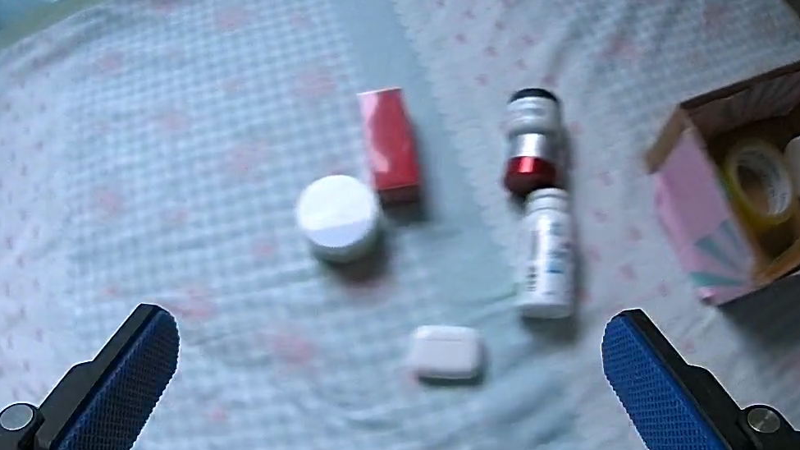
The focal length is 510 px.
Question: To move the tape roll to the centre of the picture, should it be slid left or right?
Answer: left

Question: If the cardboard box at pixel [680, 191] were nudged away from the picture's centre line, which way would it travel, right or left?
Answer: right

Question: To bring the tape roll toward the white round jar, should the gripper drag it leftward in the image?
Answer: yes

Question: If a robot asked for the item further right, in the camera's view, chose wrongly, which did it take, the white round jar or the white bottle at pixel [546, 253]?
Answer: the white round jar

